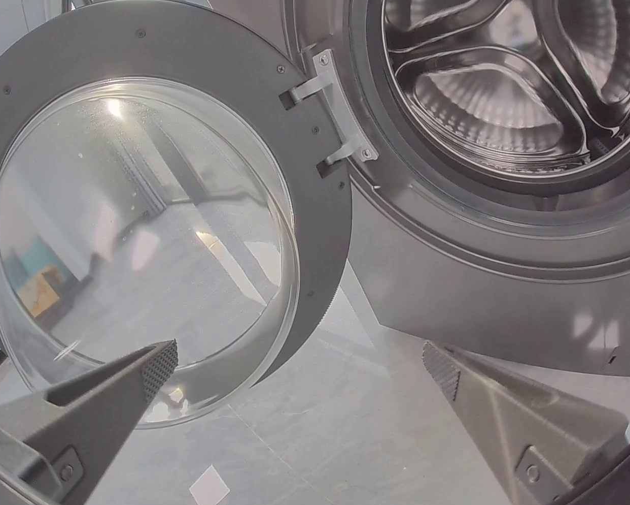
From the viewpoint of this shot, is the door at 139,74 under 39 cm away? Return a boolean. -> True
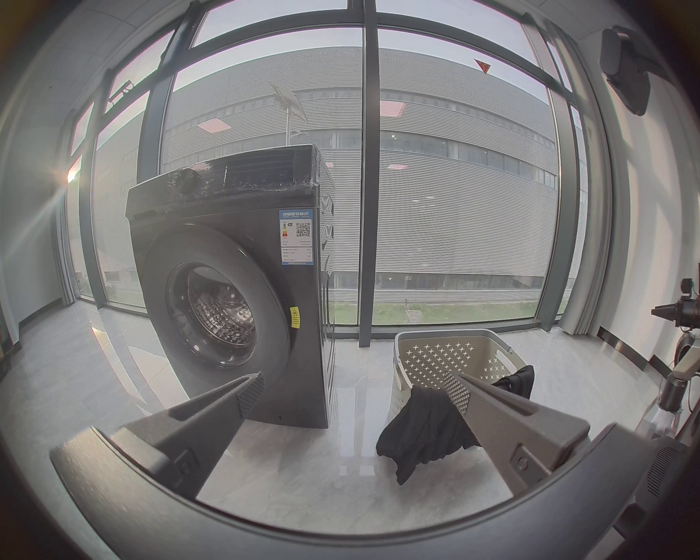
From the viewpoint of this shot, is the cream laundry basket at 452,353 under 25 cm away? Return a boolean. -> False
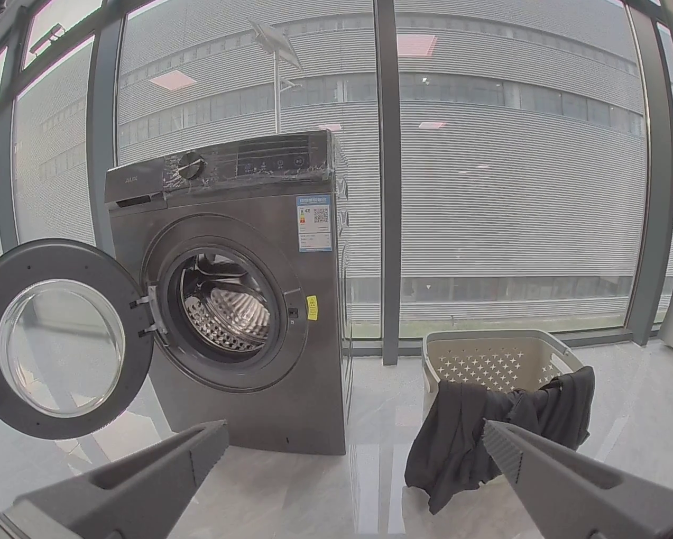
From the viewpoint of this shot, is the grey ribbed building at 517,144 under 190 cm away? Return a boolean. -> True
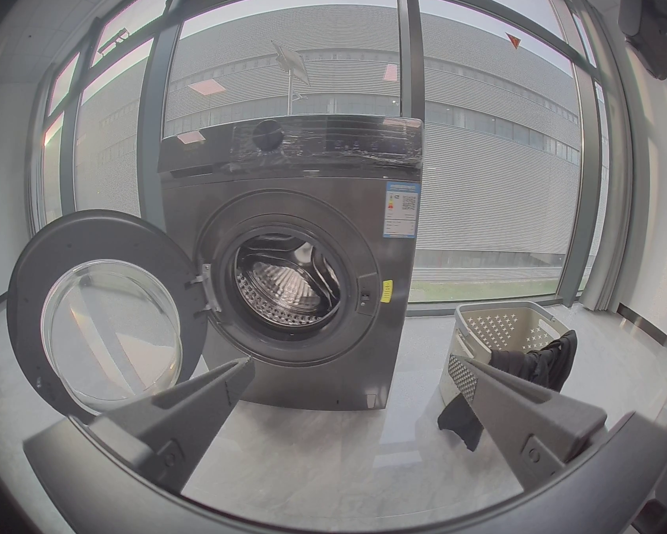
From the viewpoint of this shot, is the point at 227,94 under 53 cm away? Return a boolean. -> False
